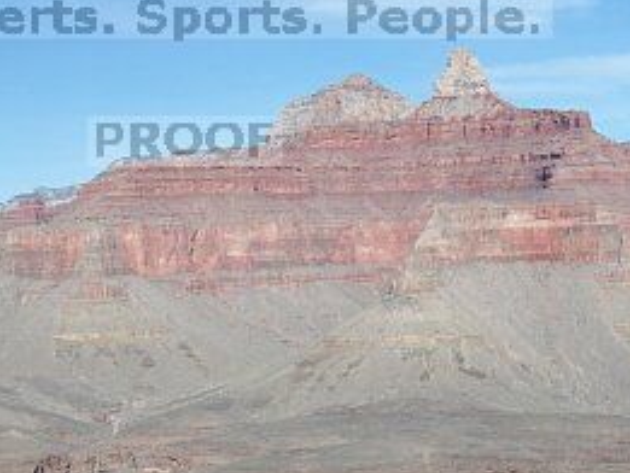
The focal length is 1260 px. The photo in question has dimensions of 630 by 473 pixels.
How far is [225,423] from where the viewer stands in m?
78.2

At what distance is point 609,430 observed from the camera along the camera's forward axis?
72159mm

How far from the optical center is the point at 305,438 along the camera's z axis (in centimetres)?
6855

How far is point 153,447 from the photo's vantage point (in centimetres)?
6513

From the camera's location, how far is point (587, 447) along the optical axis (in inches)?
2590

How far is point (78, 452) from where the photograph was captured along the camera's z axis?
62989 mm

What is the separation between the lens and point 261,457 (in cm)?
6144
